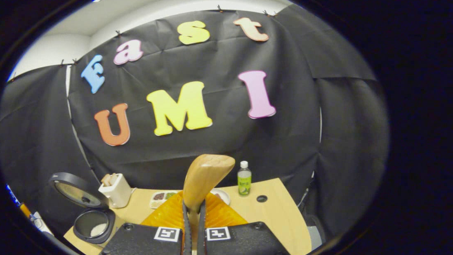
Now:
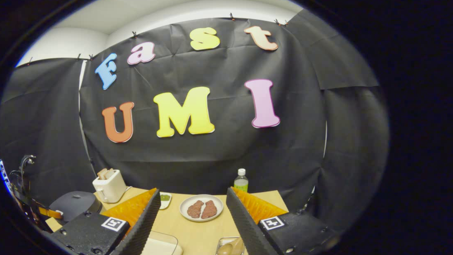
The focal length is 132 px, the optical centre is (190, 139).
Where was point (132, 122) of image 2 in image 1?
[127, 124]
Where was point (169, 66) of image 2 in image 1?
[159, 62]
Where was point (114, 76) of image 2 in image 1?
[102, 78]
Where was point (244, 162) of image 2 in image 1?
[243, 152]
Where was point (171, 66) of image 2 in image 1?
[161, 62]
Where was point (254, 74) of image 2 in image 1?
[247, 65]
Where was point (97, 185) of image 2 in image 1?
[104, 192]
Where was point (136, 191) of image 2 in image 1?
[142, 191]
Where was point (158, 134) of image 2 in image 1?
[156, 132]
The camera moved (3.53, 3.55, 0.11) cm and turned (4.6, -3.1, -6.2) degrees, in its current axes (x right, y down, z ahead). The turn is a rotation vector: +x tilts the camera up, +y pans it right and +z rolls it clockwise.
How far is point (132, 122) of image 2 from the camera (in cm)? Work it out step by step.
Match in image 1: (127, 124)
Lens distortion: too large to triangulate
Depth by eye ≈ 83.3 cm
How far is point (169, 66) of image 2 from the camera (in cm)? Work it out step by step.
Match in image 1: (159, 62)
Lens distortion: too large to triangulate
Depth by eye ≈ 74.3 cm
